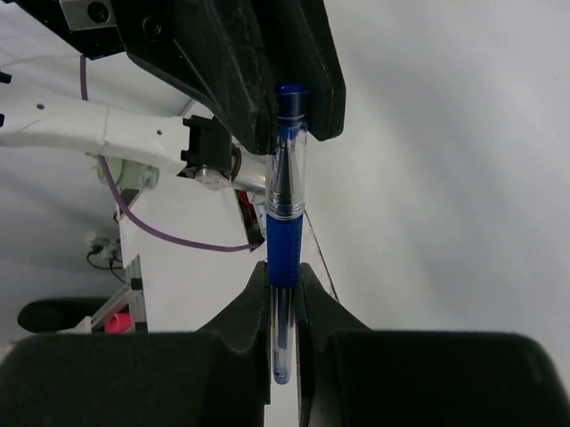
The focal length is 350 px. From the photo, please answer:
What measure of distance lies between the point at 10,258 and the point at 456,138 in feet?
4.904

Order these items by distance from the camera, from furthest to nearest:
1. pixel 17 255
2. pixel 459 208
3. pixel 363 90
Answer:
1. pixel 17 255
2. pixel 363 90
3. pixel 459 208

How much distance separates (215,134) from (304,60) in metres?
0.415

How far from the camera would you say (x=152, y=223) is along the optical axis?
0.855 meters

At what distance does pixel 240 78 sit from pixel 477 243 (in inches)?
13.73

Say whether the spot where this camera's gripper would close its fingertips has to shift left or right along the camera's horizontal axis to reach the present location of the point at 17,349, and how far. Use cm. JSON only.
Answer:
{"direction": "left", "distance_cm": 2.3}

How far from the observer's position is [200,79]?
96 mm

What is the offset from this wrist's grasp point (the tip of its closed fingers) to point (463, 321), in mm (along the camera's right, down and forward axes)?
(176, 83, 201)

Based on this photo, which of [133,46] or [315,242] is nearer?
[133,46]

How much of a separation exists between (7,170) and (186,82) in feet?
3.584

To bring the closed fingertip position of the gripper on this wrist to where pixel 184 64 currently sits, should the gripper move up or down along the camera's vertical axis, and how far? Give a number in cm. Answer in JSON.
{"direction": "up", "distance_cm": 6.7}

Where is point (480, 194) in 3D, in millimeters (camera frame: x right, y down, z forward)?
(194, -24, 356)

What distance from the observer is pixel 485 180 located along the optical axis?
0.355 m

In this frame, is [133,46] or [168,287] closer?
[133,46]

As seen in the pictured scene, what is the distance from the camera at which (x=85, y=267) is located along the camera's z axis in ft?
4.779

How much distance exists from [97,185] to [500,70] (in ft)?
3.499

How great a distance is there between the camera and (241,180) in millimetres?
523

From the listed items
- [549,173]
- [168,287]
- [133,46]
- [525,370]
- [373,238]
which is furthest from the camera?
[168,287]

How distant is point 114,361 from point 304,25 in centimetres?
6.8

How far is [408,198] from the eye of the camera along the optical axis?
0.411 meters

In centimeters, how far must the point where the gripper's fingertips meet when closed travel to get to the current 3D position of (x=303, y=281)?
3.3

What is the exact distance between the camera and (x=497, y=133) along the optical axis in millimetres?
354

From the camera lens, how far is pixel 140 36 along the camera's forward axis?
0.364 ft

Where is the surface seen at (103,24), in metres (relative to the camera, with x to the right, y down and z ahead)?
(-0.065, -0.067, 0.119)

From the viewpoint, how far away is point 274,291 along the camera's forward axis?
0.116 meters

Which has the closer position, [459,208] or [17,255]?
[459,208]

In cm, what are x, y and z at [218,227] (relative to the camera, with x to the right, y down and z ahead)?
(-13.7, 1.8, 66.2)
